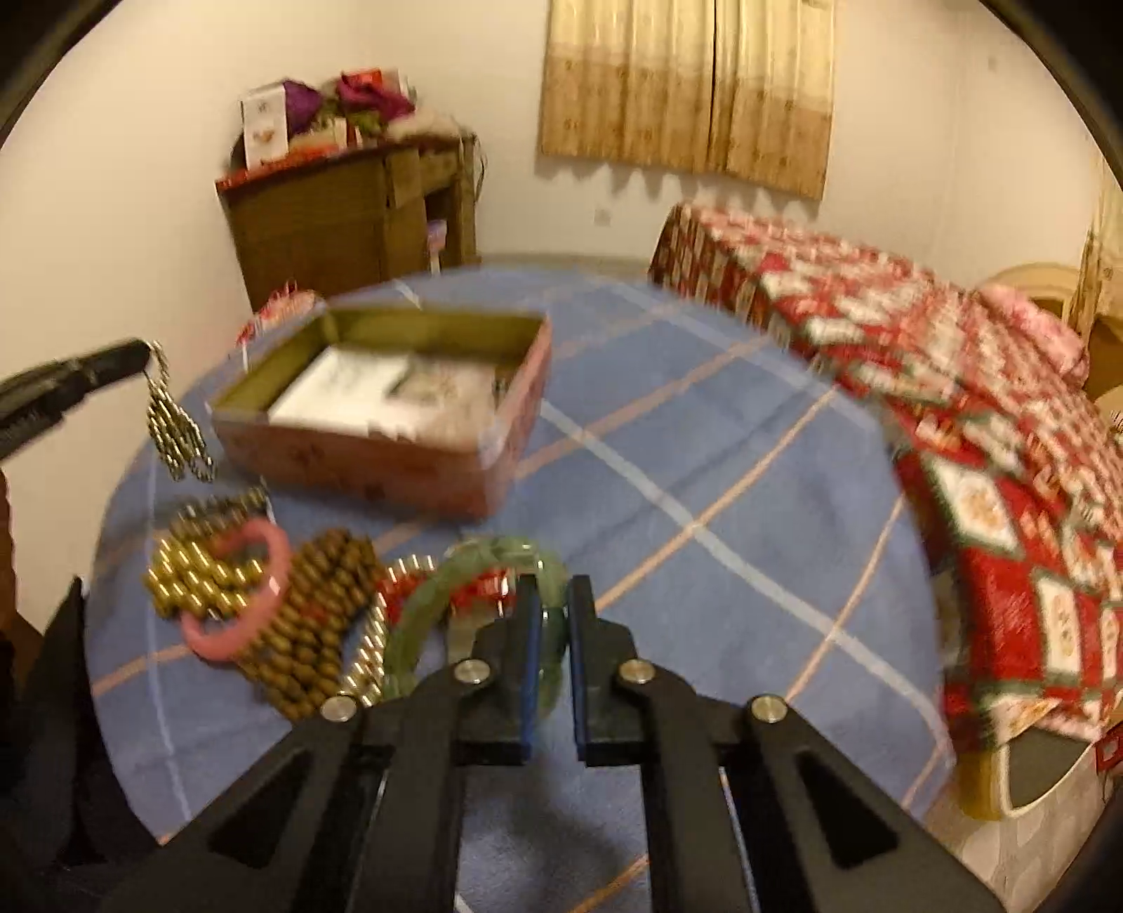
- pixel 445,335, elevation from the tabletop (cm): 3
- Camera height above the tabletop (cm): 17
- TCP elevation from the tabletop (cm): 5
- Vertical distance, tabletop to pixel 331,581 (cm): 3
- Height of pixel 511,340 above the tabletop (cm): 3
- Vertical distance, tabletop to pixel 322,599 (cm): 3
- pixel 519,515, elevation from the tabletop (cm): 0
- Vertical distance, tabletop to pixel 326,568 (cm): 3
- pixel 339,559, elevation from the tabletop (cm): 3
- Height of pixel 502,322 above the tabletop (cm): 4
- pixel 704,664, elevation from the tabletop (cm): 0
